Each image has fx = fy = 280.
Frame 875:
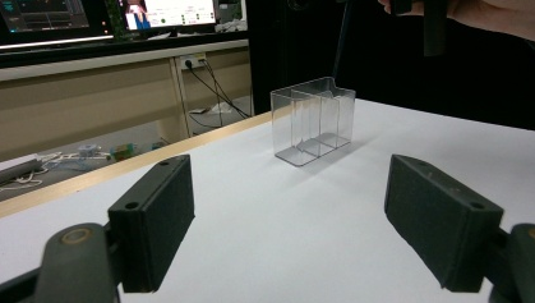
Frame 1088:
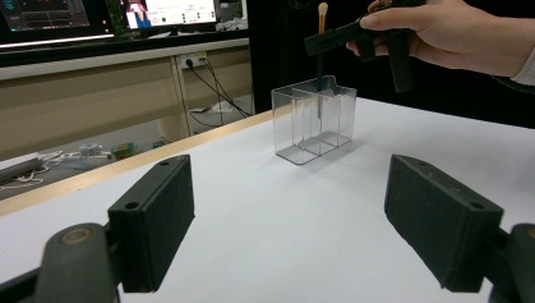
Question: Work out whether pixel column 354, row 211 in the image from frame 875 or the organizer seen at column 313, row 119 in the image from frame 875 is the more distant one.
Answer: organizer seen at column 313, row 119 in the image from frame 875

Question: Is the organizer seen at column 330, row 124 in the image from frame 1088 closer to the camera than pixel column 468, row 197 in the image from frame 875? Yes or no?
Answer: No

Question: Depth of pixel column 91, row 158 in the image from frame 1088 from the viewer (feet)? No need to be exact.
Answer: 6

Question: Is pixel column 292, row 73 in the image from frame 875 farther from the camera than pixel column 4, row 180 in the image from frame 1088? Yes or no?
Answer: No

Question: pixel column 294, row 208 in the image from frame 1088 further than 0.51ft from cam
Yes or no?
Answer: Yes

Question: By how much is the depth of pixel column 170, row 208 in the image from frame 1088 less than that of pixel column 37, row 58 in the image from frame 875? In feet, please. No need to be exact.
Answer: 4

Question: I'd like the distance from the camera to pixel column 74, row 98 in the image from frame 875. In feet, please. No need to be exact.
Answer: 4

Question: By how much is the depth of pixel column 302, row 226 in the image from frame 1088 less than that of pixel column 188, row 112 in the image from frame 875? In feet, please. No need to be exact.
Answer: 5

